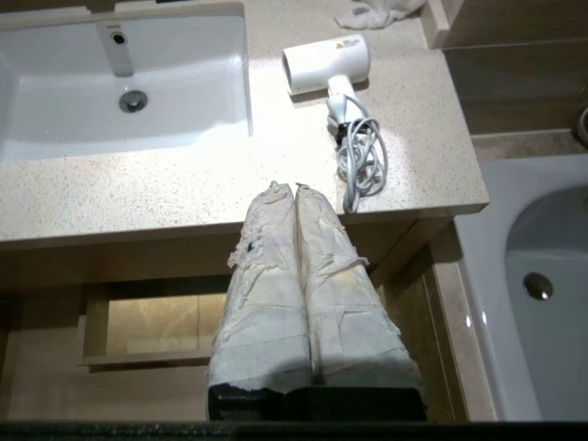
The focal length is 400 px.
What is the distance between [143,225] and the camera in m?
0.508

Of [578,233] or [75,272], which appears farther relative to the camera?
[578,233]

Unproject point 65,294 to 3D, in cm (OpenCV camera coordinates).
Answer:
(-60.8, 19.8, 100.4)

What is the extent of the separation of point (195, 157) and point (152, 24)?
312 mm

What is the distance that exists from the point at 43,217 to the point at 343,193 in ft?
1.329

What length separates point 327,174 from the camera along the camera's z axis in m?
0.547

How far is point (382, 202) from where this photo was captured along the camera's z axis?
539mm

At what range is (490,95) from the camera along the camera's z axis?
0.757m

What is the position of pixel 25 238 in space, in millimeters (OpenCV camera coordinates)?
(-356, 24, 496)

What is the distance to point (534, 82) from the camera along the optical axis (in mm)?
741

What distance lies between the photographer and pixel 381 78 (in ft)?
2.013

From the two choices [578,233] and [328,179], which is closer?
[328,179]

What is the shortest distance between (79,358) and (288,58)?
783mm

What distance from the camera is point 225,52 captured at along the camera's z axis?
748mm

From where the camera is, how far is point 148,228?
0.506 meters

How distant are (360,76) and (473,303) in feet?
1.480

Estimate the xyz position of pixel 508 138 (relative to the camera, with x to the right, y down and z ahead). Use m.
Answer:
(0.449, -0.172, 0.875)

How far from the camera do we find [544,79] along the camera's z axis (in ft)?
2.423

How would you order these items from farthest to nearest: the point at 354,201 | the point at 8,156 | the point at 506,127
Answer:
the point at 506,127
the point at 8,156
the point at 354,201

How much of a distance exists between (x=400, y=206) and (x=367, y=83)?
20.1 centimetres

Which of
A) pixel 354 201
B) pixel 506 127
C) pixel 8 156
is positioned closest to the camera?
pixel 354 201

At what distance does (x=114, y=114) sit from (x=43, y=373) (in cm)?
68.6
